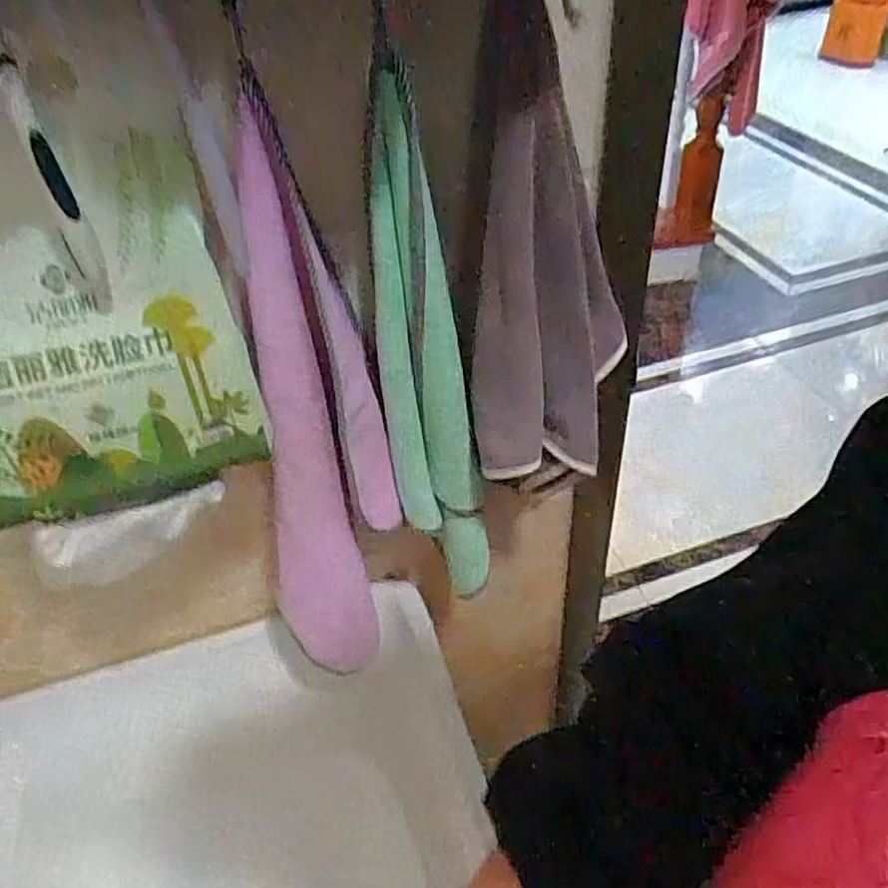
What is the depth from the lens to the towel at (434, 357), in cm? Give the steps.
Opposite edges: (378, 56), (463, 595)
Real size parallel to the image plane ≈ 36.6 cm
Apparent size = √((463 - 378)² + (595 - 56)²) = 546 px
Focal length ≈ 710 px
Depth = focal length · real size / apparent size = 710 · 36.6 / 546 = 47.6 cm
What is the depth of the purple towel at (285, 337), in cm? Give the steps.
Opposite edges: (250, 74), (305, 655)
Real size parallel to the image plane ≈ 37.9 cm
Apparent size = √((305 - 250)² + (655 - 74)²) = 584 px
Depth = focal length · real size / apparent size = 710 · 37.9 / 584 = 46.1 cm
